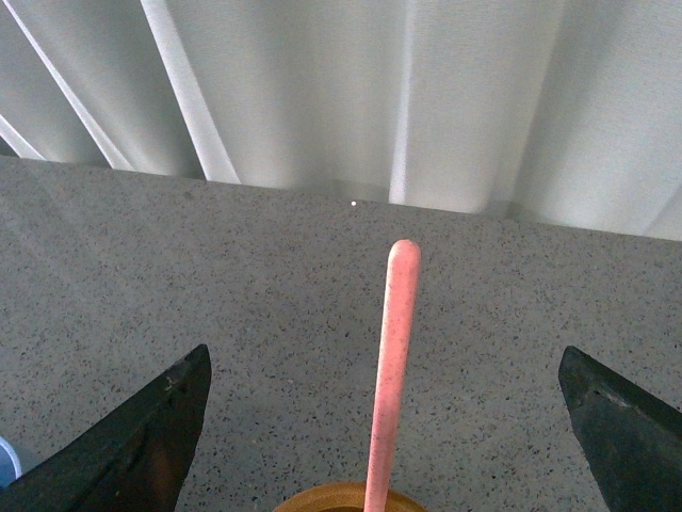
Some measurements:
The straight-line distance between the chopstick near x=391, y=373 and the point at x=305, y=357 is 20.9 centimetres.
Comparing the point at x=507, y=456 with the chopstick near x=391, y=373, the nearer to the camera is the chopstick near x=391, y=373.
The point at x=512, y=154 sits 35.3 centimetres from the camera.
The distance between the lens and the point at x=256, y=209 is 41.7 centimetres.
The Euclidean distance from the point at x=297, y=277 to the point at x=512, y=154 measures 20.7 centimetres.
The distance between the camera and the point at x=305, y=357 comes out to 31.1 centimetres.
